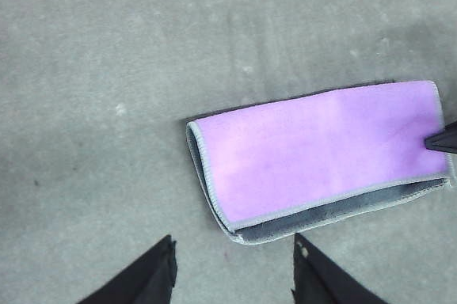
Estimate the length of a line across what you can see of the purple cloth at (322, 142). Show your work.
Physical span ≈ 9.8 cm
Edge pixels: (312, 96), (335, 195)
Span in pixels = √((335 − 312)² + (195 − 96)²) = 102 px
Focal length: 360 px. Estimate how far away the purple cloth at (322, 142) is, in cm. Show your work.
Distance = focal length × physical span ÷ span in pixels = 360 × 9.8 ÷ 102 = 34.6 cm
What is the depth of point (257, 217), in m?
0.31
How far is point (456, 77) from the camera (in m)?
0.44
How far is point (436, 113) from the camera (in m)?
0.39
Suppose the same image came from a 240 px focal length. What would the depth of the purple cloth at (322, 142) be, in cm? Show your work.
Distance = focal length × physical span ÷ span in pixels = 240 × 9.8 ÷ 102 = 23.1 cm
